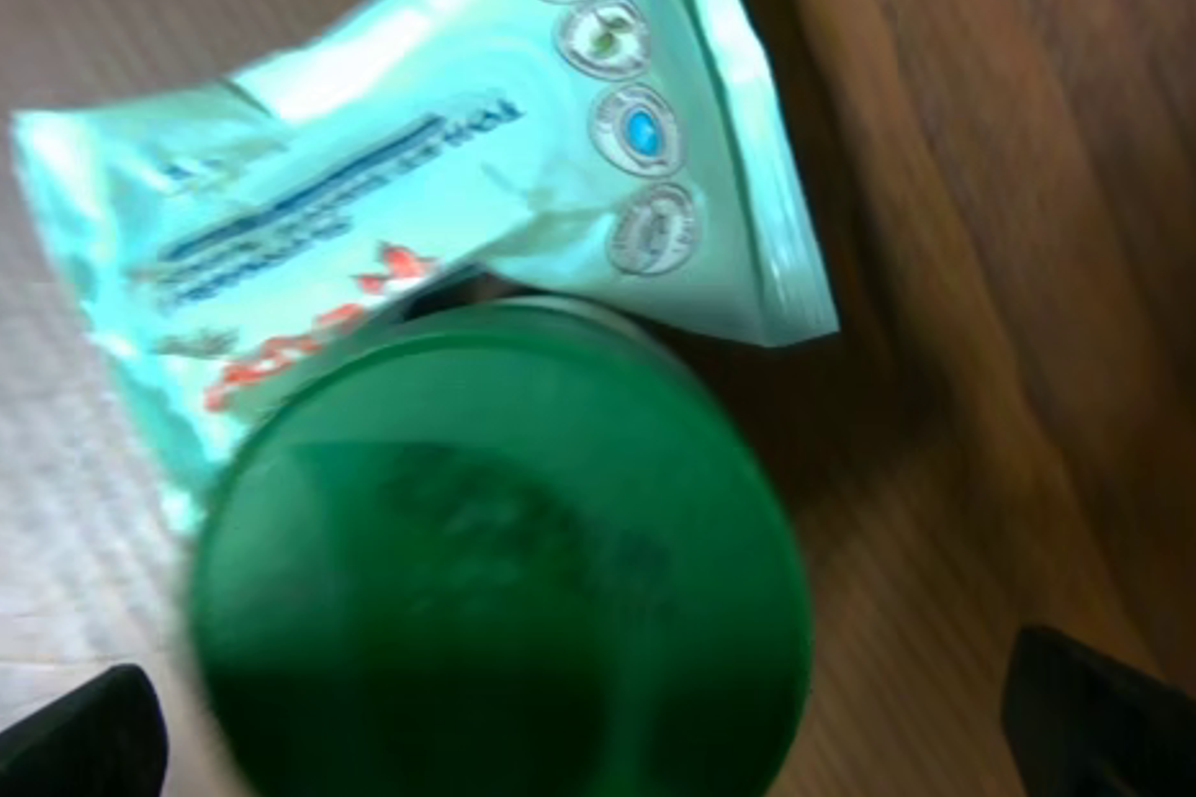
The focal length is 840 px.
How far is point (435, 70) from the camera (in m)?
0.130
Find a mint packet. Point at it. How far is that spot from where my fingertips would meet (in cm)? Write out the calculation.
Where the fingertips would meet: at (559, 719), depth ≈ 9.5 cm
Mint packet: at (525, 129), depth ≈ 12.6 cm
Ahead = object depth - fingertip depth = 12.6 - 9.5 = 3.1 cm
Right of the fingertips ≈ -0.5 cm
Down from the fingertips ≈ -7.8 cm
Straight-line distance = sqrt(ahead^2 + right^2 + down^2) = sqrt(3.1^2 + (-0.5)^2 + (-7.8)^2) = 8.4 cm
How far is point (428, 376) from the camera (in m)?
0.080
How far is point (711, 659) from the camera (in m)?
0.083
